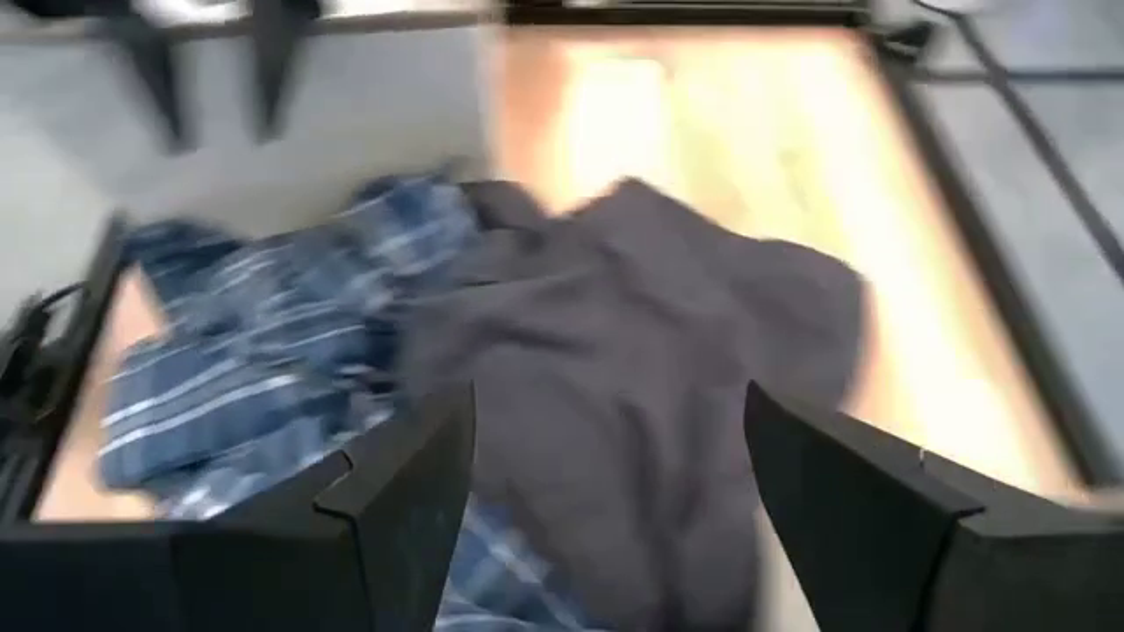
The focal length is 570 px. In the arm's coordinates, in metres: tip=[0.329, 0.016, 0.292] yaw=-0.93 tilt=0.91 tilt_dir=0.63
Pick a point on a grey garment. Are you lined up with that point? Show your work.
Grey garment: pixel (650, 334)
Going straight down, the gripper lands at: (581, 556)
Offset right in the picture ≈ 0.041 m
Offset up in the picture ≈ 0.119 m
Picture right, in the arm's axes = (cos(yaw), sin(yaw)) = (cos(-0.93), sin(-0.93)) = (0.598, -0.802)
Picture up, in the arm's axes = (-sin(yaw), cos(yaw)) = (0.802, 0.598)
Move = offset right × picture right + offset up × picture up = 0.041 × (0.598, -0.802) + 0.119 × (0.802, 0.598) = (0.120, 0.038) m
New position = tip + move = (0.329, 0.016) + (0.120, 0.038) = (0.449, 0.054) m
Length of the move = √(0.120² + 0.038²) = 0.126 m
Lined up (within 0.02 m)? 0.126 ≥ 0.02, so no
